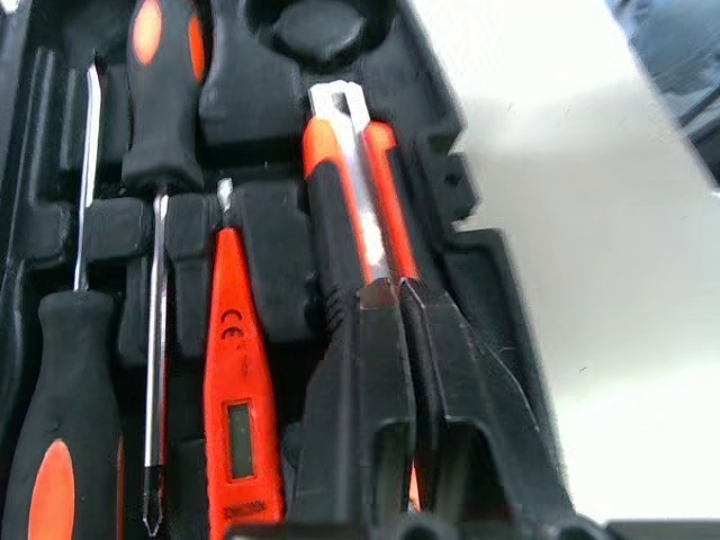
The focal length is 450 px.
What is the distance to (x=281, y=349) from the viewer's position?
123mm

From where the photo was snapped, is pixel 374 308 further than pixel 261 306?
No

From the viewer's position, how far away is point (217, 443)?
107 millimetres

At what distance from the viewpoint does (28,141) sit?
0.139 meters

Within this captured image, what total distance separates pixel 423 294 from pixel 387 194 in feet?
0.203

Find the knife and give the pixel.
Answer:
(348,203)

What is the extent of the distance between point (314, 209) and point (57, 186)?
8.2cm

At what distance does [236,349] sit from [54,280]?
0.059 metres

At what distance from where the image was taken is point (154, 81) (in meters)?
0.150

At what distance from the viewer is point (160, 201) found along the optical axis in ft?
0.443

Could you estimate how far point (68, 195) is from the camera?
0.461ft

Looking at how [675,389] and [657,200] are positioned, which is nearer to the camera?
[675,389]

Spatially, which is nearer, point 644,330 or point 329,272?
point 329,272

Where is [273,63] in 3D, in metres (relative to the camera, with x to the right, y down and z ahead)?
(-0.031, -0.076, 0.161)

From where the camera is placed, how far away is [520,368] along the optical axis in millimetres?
115

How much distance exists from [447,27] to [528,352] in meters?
0.162

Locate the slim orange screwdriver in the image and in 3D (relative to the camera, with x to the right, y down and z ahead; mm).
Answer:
(237, 370), at (-31, 26, 115)

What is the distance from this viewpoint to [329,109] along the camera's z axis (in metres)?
0.152

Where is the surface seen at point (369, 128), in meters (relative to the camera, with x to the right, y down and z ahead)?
(0.004, -0.048, 0.147)
